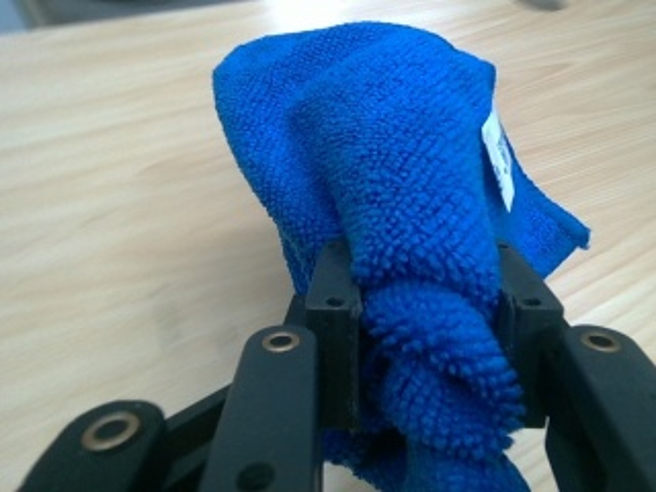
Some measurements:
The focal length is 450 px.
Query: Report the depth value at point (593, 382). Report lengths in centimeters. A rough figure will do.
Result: 6 centimeters
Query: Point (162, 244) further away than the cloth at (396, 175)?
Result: yes
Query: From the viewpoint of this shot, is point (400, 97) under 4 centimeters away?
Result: no
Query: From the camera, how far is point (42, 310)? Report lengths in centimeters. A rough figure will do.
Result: 20 centimeters
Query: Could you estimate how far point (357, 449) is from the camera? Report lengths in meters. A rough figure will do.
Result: 0.09 meters
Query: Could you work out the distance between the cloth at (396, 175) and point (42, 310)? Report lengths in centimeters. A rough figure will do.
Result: 18 centimeters
